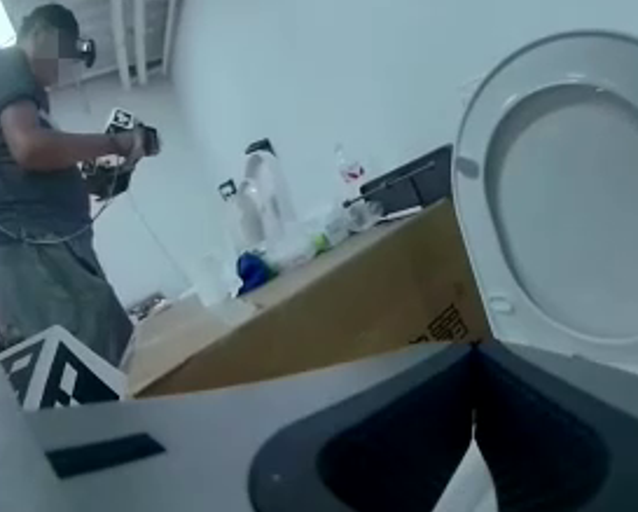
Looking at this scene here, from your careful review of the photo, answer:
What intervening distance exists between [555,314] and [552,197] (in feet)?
0.51

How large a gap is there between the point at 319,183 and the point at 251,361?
106.7 cm

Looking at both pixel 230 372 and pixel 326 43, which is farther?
pixel 326 43

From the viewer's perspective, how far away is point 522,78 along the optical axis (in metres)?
0.29

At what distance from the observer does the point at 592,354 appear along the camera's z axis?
0.35 metres

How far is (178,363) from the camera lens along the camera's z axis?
50.5cm

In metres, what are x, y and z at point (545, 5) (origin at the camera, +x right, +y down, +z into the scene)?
(0.356, -0.435, 0.420)

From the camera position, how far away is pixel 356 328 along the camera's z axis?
1.979 feet

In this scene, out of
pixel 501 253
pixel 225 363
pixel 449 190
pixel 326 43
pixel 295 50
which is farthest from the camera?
pixel 295 50

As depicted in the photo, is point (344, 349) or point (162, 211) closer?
point (344, 349)

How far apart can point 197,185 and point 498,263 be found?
3715 mm

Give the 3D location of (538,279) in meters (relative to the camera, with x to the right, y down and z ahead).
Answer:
(0.261, 0.040, 0.381)

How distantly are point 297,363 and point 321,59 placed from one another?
0.97 metres

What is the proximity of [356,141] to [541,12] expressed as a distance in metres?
0.74

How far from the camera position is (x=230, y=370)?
0.53 m

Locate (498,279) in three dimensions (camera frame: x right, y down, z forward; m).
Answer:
(0.231, 0.040, 0.434)

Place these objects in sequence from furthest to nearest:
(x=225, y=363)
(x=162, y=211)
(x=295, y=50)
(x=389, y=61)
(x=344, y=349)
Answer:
(x=162, y=211)
(x=295, y=50)
(x=389, y=61)
(x=344, y=349)
(x=225, y=363)

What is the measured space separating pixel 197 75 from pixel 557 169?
284.0cm

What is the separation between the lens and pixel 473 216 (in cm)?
43.1

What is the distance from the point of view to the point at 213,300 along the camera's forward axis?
873 mm

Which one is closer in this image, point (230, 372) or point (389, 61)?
point (230, 372)

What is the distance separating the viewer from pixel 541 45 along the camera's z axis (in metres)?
0.26

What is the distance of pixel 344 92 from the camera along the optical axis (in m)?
1.07
